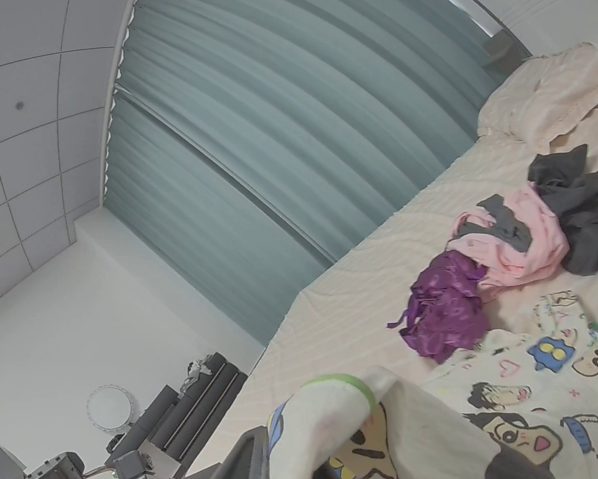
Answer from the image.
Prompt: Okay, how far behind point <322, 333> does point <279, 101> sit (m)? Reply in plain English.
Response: The camera's distance to point <279, 101> is greater than its distance to point <322, 333> by 0.65 m.

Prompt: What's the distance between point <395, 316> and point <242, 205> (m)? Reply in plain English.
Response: As the crow flies, point <395, 316> to point <242, 205> is 1.68 m.

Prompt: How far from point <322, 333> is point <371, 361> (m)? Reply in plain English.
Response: The distance from point <371, 361> to point <322, 333> is 0.41 m.

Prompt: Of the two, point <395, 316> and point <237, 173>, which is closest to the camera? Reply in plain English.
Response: The nearer to the camera, of point <395, 316> and point <237, 173>, is point <395, 316>.

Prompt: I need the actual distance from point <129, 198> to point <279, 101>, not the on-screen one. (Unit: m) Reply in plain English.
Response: Point <129, 198> and point <279, 101> are 2.07 m apart.

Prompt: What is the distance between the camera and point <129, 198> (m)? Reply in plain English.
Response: Point <129, 198> sits 2.61 m from the camera.

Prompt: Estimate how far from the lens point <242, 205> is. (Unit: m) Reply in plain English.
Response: Measured from the camera, point <242, 205> is 2.09 m away.

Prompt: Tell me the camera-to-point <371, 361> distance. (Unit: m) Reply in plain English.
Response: From the lens, point <371, 361> is about 0.57 m away.

